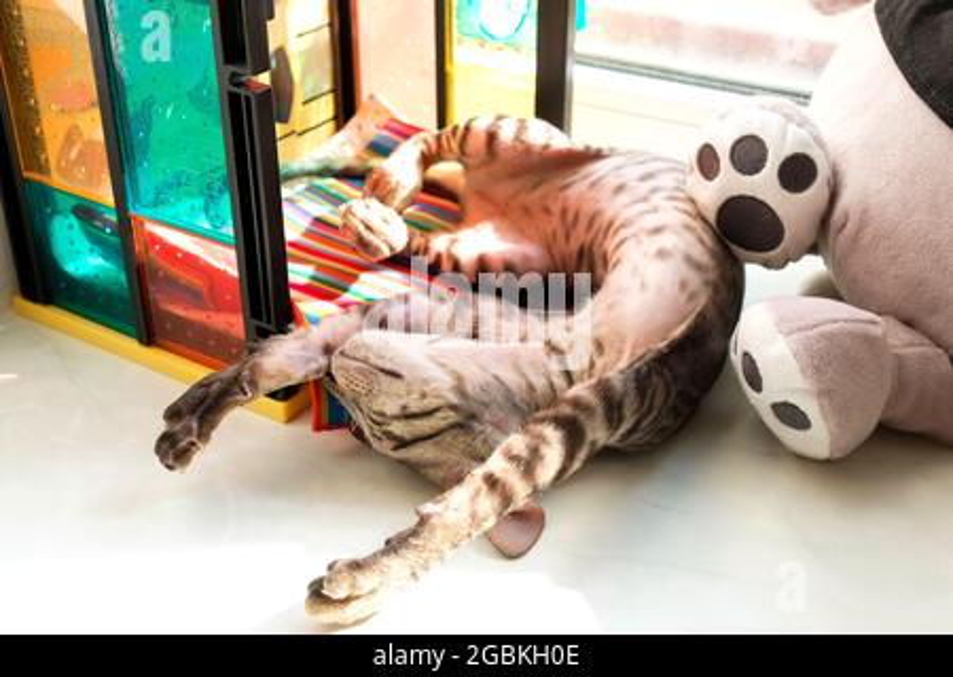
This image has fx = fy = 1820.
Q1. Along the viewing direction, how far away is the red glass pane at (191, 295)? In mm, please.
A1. 1377 mm

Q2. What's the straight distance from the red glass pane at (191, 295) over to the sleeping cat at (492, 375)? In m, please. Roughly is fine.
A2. 0.26 m

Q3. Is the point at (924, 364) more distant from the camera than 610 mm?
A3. yes

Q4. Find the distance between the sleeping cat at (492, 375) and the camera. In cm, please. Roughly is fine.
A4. 126 cm

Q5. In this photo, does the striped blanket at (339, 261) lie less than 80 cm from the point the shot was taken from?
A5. no

